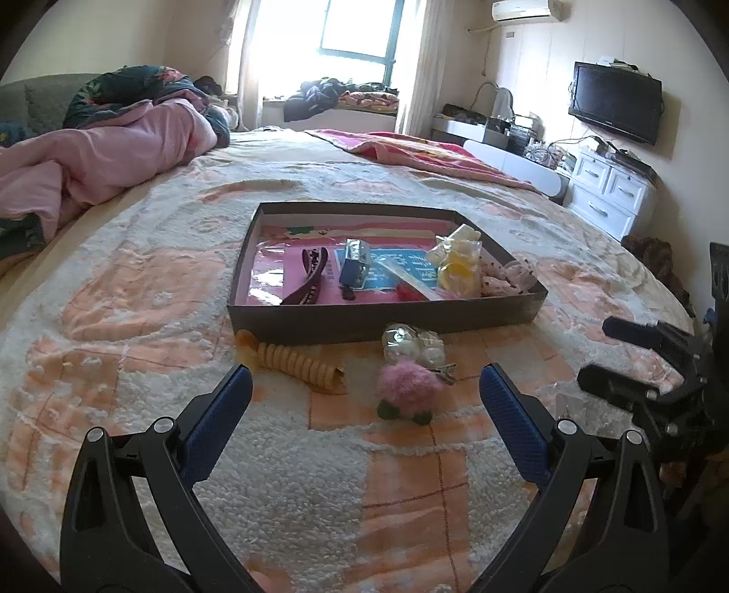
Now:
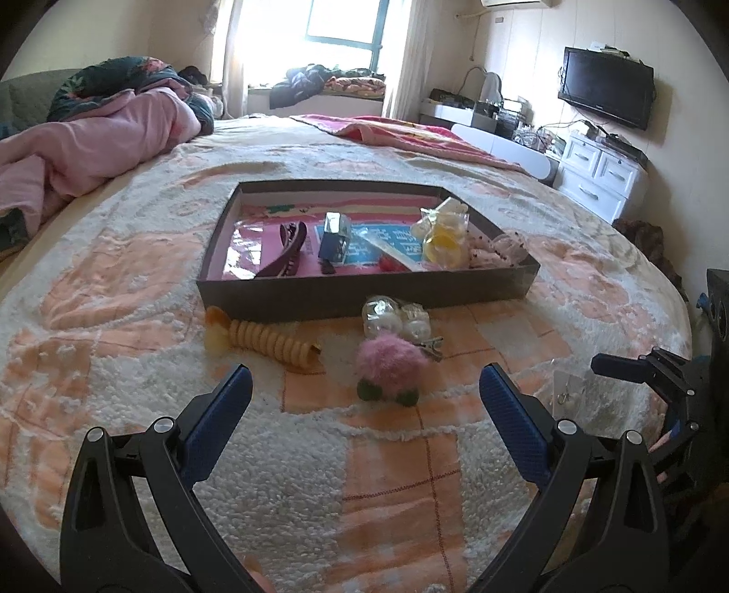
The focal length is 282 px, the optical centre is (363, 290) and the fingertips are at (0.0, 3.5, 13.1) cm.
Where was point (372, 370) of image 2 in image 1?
[392, 394]
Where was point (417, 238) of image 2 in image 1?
[432, 263]
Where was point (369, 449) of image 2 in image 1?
[387, 463]
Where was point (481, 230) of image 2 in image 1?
[493, 255]
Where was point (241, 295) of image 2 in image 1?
[269, 319]
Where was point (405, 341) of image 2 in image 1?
[422, 367]
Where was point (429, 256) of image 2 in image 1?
[444, 283]
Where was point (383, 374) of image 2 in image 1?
[402, 397]
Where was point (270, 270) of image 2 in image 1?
[296, 297]
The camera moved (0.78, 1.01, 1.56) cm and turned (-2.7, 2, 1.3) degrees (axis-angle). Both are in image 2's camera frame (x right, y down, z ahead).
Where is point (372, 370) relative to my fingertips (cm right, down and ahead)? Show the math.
Same point in image 1: (392, 394)
Lens distortion: too large to triangulate
Estimated depth ≈ 13.7 cm
Right of the camera = (x - centre x) * depth / focal length = (372 - 363) * 13.7 / 282 = 0.4 cm
Down from the camera = (y - centre y) * depth / focal length = (370 - 290) * 13.7 / 282 = 3.9 cm
From the fingertips = (right, down, depth) - fingertips = (0.4, 3.9, 13.7) - (0.0, 3.5, 13.1) = (0.4, 0.4, 0.6) cm
Between the fingers? yes
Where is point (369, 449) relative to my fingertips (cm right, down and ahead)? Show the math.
Same point in image 1: (387, 463)
Lens distortion: too large to triangulate
Estimated depth ≈ 12.7 cm
Right of the camera ≈ 0.3 cm
Down from the camera ≈ 8.1 cm
From the fingertips = (right, down, depth) - fingertips = (0.3, 8.1, 12.7) - (0.0, 3.5, 13.1) = (0.3, 4.6, -0.4) cm
Between the fingers? no
